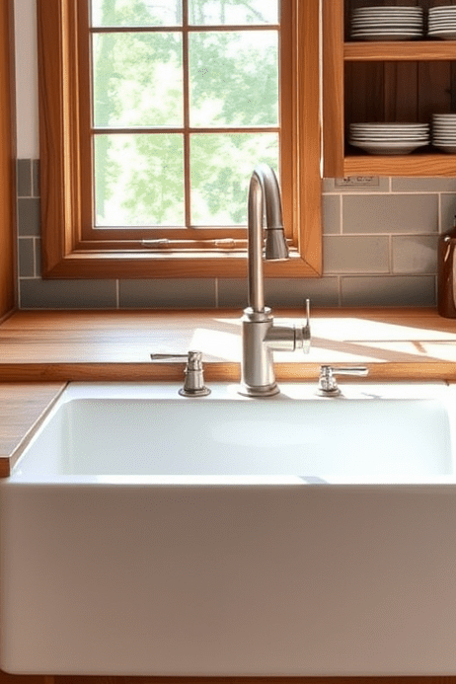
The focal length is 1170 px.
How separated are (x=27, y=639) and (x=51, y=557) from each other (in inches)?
5.3

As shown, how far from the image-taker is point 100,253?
9.57 feet

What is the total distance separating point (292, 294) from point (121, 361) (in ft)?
2.15

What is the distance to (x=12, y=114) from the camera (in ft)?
9.35

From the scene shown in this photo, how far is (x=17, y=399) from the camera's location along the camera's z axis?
2.23 metres

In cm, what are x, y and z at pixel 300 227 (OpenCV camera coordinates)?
(18, -28, 285)

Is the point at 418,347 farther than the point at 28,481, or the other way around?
the point at 418,347

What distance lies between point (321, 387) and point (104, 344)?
1.68 ft

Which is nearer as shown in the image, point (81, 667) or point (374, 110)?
point (81, 667)

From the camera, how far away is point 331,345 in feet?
8.08

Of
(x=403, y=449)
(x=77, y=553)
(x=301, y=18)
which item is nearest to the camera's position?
(x=77, y=553)

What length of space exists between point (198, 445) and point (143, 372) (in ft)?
0.60

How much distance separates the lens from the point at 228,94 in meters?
2.89

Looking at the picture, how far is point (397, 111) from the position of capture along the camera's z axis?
9.07 feet

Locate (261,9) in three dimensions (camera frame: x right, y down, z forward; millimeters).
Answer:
(82, -826, 2841)

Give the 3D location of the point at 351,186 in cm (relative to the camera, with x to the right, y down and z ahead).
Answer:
(30, -38, 281)

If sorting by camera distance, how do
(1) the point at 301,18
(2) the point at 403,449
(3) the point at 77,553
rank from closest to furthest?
(3) the point at 77,553
(2) the point at 403,449
(1) the point at 301,18

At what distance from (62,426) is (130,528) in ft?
1.43

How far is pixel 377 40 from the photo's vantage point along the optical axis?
254cm

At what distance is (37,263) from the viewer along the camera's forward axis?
2.91 metres

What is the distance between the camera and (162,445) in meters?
2.29

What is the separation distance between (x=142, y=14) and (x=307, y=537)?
1561 mm

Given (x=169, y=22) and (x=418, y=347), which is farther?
(x=169, y=22)
